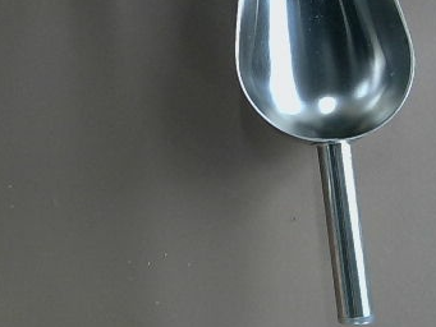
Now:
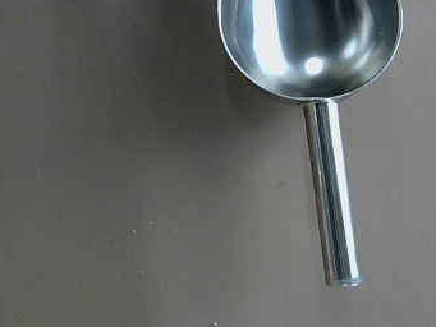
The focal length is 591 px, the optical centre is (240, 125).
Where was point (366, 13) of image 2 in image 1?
[378, 54]
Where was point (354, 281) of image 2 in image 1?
[366, 319]
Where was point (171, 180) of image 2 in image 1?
[186, 213]
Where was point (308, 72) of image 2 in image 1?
[322, 111]
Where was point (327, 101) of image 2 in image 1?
[341, 142]
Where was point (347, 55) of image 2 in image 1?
[359, 95]
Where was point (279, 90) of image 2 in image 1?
[294, 129]
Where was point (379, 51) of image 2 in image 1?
[390, 92]
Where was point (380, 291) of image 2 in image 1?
[389, 325]
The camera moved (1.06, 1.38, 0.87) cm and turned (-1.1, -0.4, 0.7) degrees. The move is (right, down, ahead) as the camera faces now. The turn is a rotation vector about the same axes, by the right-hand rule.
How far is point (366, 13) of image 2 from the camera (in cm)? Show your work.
In image 1: (378, 54)
Lens distortion: small
Without the rotation = (378, 54) rotated by (1.1, 0.4, -0.7) degrees = (382, 41)
Parallax in y = 41 − 13 = 28 px
Pixels from centre = 41 − 125 = -84 px
Depth = (focal length × move down − pixels from centre × move ahead) / parallax = (591 × 1.38 − (-84) × 0.87) / 28 = (815.58 − (-73.08)) / 28 = 888.66 / 28 = 31.7 cm
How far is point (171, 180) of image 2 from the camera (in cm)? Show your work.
In image 1: (186, 213)
Lens distortion: small
Without the rotation = (186, 213) rotated by (1.1, 0.4, -0.7) degrees = (191, 202)
Parallax in y = 202 − 180 = 22 px
Pixels from centre = 202 − 125 = 77 px
Depth = (focal length × move down − pixels from centre × move ahead) / parallax = (591 × 1.38 − 77 × 0.87) / 22 = (815.58 − 66.99) / 22 = 748.59 / 22 = 34.0 cm
